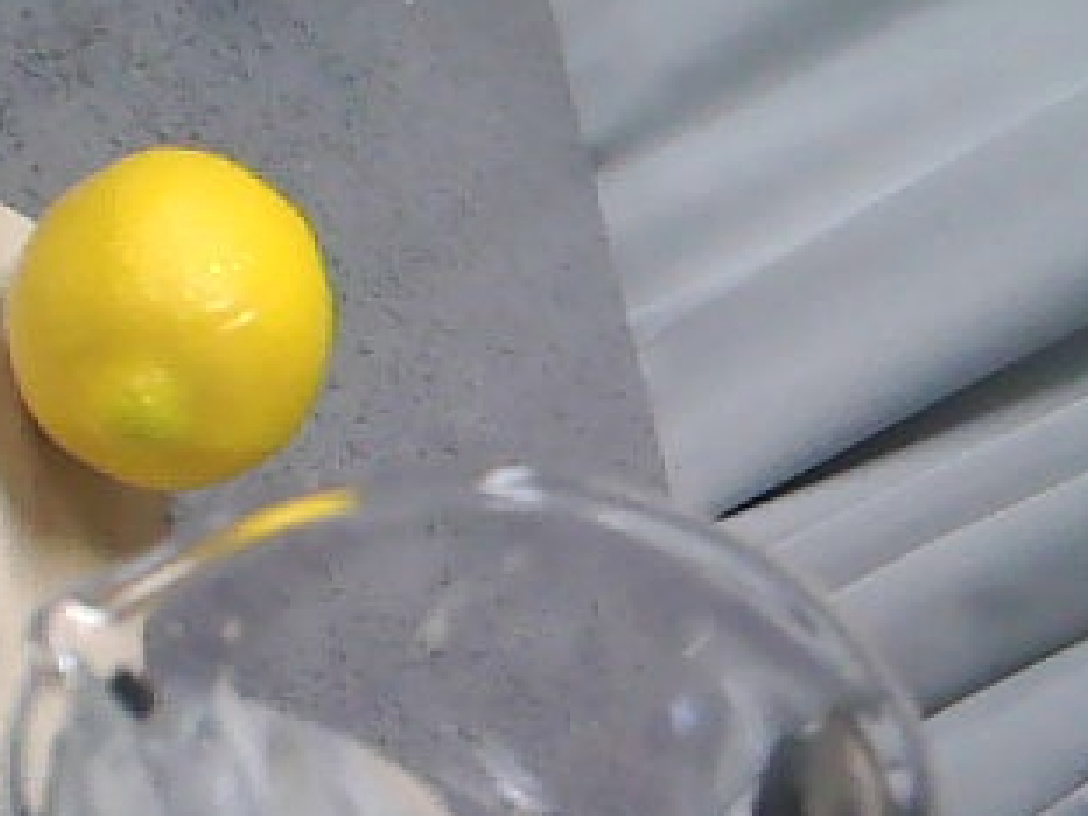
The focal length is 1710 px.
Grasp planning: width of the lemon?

Roughly 0.06 m.

